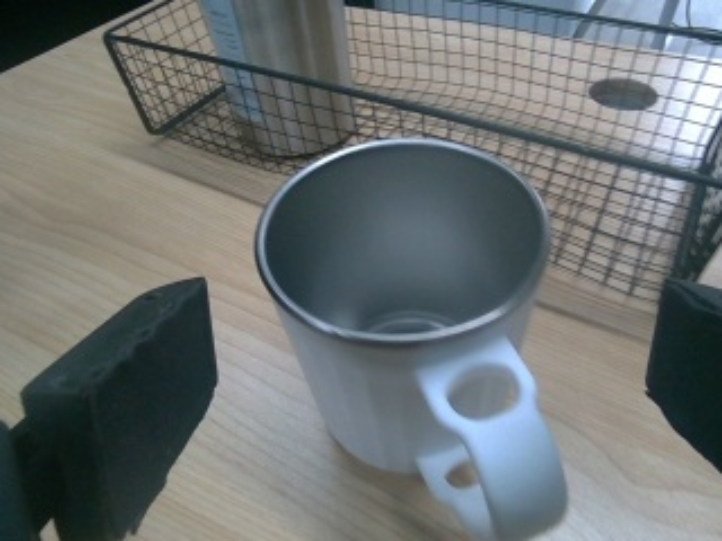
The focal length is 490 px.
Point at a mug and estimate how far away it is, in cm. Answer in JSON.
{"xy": [395, 339], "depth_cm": 11.8}
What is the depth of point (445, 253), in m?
0.208
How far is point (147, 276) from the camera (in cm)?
28.1
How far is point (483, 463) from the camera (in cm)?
11.1
